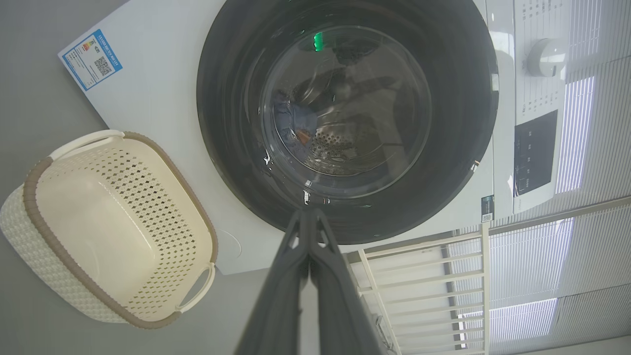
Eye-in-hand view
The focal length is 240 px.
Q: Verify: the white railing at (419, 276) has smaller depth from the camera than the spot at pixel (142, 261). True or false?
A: False.
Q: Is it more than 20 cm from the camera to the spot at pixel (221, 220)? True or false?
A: True.
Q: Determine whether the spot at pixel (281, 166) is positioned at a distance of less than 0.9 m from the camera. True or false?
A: True.
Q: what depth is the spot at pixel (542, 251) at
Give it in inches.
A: About 44.2 in.
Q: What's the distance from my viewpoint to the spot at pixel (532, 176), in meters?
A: About 0.411 m.
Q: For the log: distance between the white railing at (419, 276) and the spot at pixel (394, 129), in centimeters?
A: About 116.6 cm.
